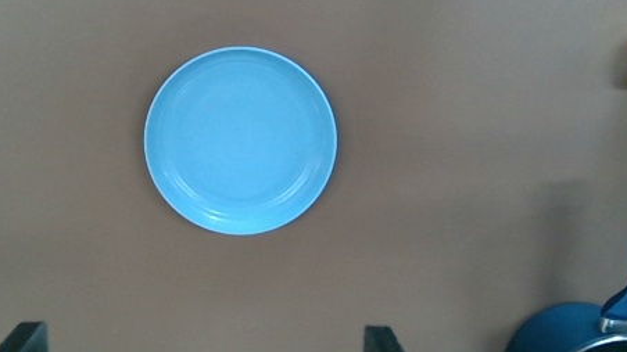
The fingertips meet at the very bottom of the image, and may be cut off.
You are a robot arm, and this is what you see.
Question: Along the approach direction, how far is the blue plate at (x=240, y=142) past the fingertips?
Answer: 0.419 m

